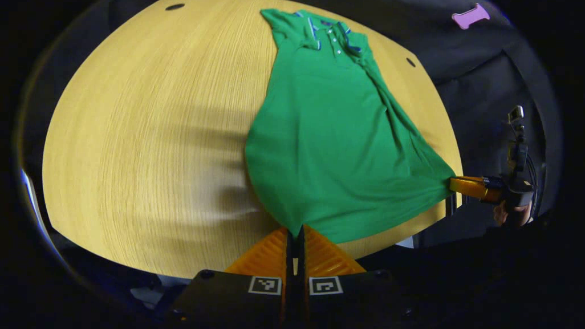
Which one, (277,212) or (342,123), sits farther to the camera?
(342,123)

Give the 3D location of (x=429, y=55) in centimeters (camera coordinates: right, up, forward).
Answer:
(64.5, 57.6, 52.2)

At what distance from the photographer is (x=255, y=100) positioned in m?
0.21

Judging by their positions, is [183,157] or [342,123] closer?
[183,157]

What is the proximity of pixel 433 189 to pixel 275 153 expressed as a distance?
0.31 m

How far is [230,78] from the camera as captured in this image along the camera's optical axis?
0.683 feet

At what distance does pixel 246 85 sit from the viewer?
21.4 cm

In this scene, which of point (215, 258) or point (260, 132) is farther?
point (260, 132)

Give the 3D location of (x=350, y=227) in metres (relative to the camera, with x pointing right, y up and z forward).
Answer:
(0.074, -0.094, 0.216)

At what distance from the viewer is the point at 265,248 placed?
0.11 m

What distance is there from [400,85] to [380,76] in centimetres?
10.7

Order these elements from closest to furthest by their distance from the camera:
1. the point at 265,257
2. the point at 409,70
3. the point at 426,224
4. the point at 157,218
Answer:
1. the point at 265,257
2. the point at 157,218
3. the point at 426,224
4. the point at 409,70

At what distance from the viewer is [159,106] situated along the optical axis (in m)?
0.17

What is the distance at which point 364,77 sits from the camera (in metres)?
0.31

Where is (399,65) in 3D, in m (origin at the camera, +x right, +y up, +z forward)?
(0.338, 0.352, 0.419)

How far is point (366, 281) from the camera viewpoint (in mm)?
61

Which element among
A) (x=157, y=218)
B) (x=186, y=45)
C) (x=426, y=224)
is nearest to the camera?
(x=157, y=218)

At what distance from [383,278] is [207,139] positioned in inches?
7.99

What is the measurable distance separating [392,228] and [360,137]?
18.2 centimetres

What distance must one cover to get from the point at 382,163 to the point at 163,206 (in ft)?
0.99

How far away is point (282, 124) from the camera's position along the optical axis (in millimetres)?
217

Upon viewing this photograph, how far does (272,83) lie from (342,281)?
0.25m

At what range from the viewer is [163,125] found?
0.16 metres
